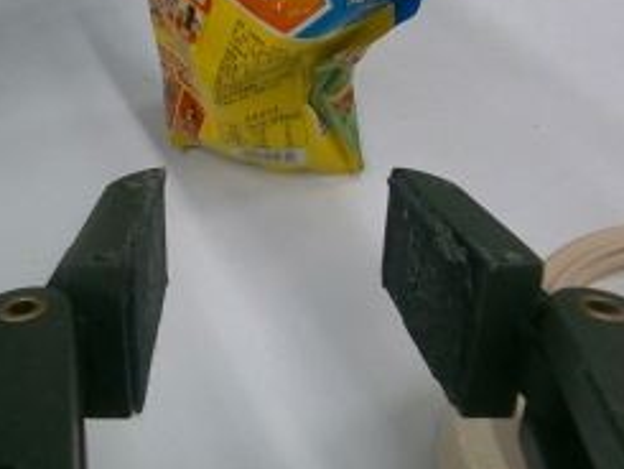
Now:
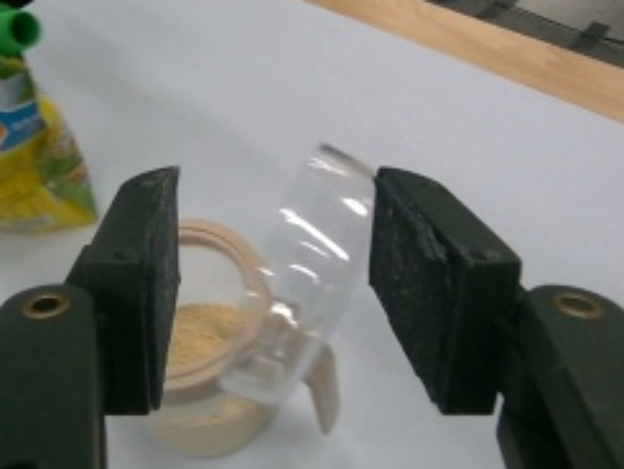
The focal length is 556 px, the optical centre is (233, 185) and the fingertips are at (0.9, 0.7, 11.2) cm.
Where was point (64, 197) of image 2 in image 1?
[330, 129]
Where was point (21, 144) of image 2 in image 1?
[335, 30]
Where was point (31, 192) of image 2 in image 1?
[294, 112]
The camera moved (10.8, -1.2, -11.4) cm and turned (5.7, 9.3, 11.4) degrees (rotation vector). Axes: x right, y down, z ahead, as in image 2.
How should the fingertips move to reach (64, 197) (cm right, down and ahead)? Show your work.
Match in image 1: (330, 129)
Lens distortion: small
With the camera's turn undone = (330, 129) rotated by (-5.7, -9.3, -11.4) degrees = (232, 176)
Parallax in x = 232 - 64 = 168 px
Pixels from centre = 232 - 233 = -1 px
Depth = (focal length * move right - pixels from centre * move ahead) / parallax = (556 * 10.8 - (-1) * (-11.4)) / 168 = (6004.8 - 11.4) / 168 = 5993.4 / 168 = 35.7 cm
Right of the camera = (x - centre x) * depth / focal length = (64 - 233) * 35.7 / 556 = -10.9 cm
Down from the camera = (y - centre y) * depth / focal length = (197 - 185) * 35.7 / 556 = 0.8 cm
From the fingertips = (right, down, depth) - fingertips = (-10.9, 0.8, 35.7) - (0.9, 0.7, 11.2) = (-11.8, 0.1, 24.5) cm
Between the fingers? no
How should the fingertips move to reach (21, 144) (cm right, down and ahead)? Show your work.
Match in image 1: (335, 30)
Lens distortion: small
With the camera's turn undone = (335, 30) rotated by (-5.7, -9.3, -11.4) degrees = (217, 82)
Parallax in x = 217 - 21 = 196 px
Pixels from centre = 217 - 233 = -16 px
Depth = (focal length * move right - pixels from centre * move ahead) / parallax = (556 * 10.8 - (-16) * (-11.4)) / 196 = (6004.8 - 182.4) / 196 = 5822.4 / 196 = 29.7 cm
Right of the camera = (x - centre x) * depth / focal length = (21 - 233) * 29.7 / 556 = -11.3 cm
Down from the camera = (y - centre y) * depth / focal length = (144 - 185) * 29.7 / 556 = -2.2 cm
From the fingertips = (right, down, depth) - fingertips = (-11.3, -2.2, 29.7) - (0.9, 0.7, 11.2) = (-12.2, -2.9, 18.5) cm
Between the fingers? no
